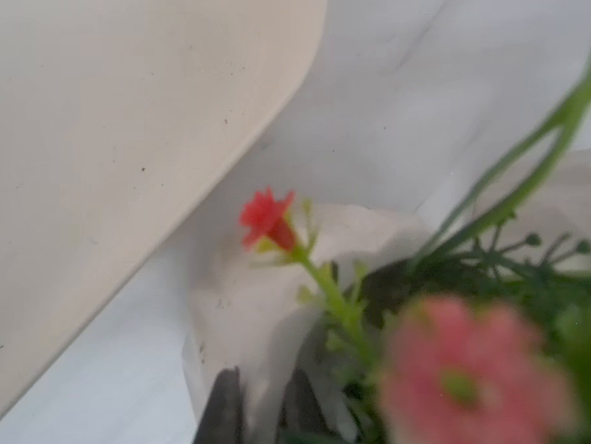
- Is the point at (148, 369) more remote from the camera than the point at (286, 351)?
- yep
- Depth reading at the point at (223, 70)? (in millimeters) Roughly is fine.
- 189 mm
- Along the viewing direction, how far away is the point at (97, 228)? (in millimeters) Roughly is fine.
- 180 mm
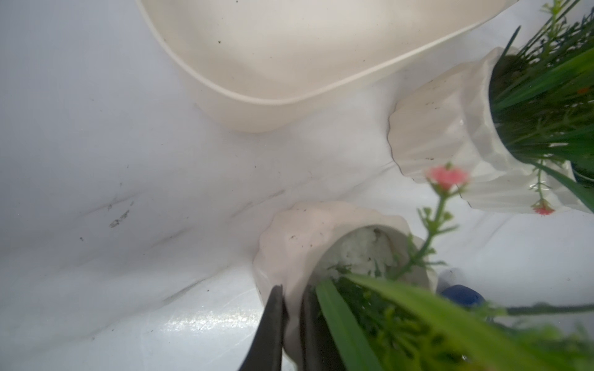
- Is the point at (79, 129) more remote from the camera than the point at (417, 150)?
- nope
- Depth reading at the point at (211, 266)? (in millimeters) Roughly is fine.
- 150 mm
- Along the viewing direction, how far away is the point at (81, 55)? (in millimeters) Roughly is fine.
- 133 mm
